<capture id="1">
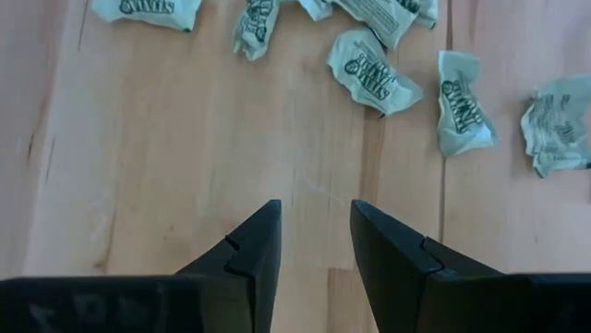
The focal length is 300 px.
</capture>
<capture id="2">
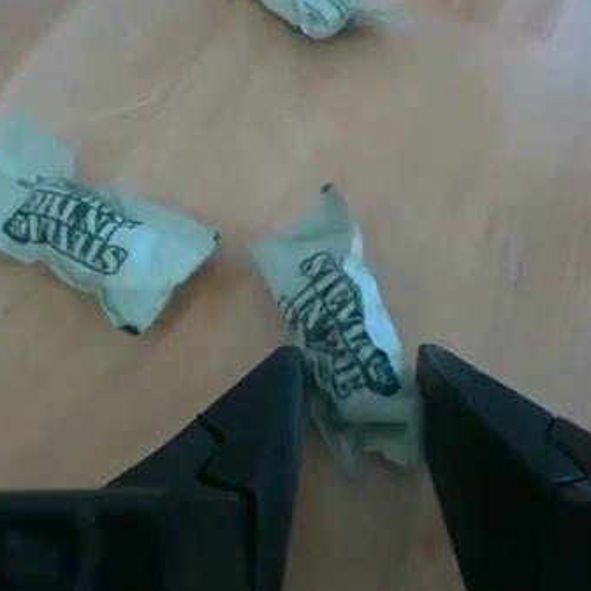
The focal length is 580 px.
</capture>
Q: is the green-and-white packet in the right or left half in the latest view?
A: left
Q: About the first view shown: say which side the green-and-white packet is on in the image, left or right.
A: right
